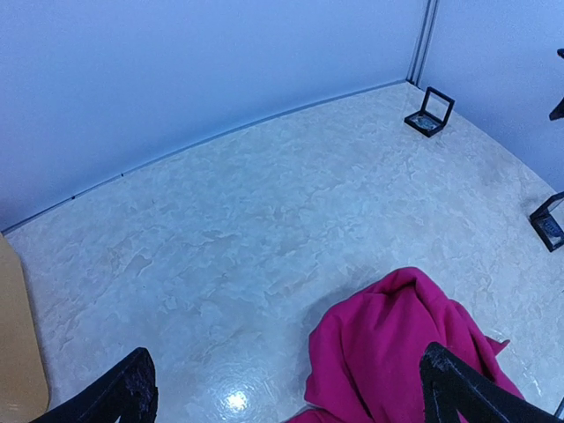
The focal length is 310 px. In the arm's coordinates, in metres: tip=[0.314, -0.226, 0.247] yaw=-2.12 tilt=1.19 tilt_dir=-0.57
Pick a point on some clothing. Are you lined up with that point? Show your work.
Clothing: at (368, 343)
Where the gripper would land if lowered straight down: (280, 417)
Error right in the picture ~ 0.081 m
Error up in the picture ~ 0.058 m
Picture right, in the arm's axes = (cos(yaw), sin(yaw)) = (cos(-2.12), sin(-2.12)) = (-0.522, -0.853)
Picture up, in the arm's axes = (-sin(yaw), cos(yaw)) = (0.853, -0.522)
Move = error right * picture right + error up * picture up = 0.081 * (-0.522, -0.853) + 0.058 * (0.853, -0.522) = (0.007, -0.099) m
Target = tip + move = (0.314, -0.226) + (0.007, -0.099) = (0.321, -0.325) m
Length of the move = sqrt(0.007**2 + (-0.099)**2) = 0.099 m
Lined up (within 0.02 m)? 0.099 >= 0.02, so no
